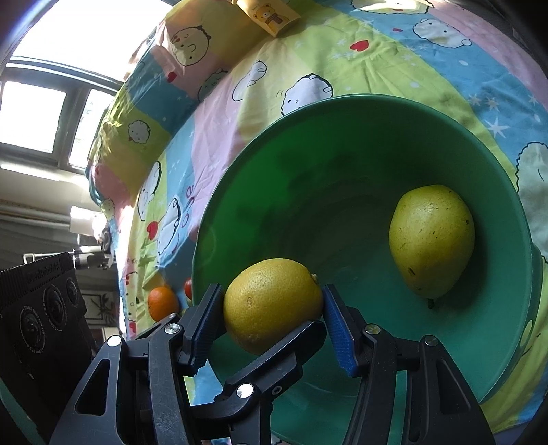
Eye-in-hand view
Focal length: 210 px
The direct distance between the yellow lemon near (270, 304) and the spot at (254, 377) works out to 0.037 m.
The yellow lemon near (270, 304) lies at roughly 0.097 m from the camera.
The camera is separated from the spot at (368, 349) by 0.069 m.
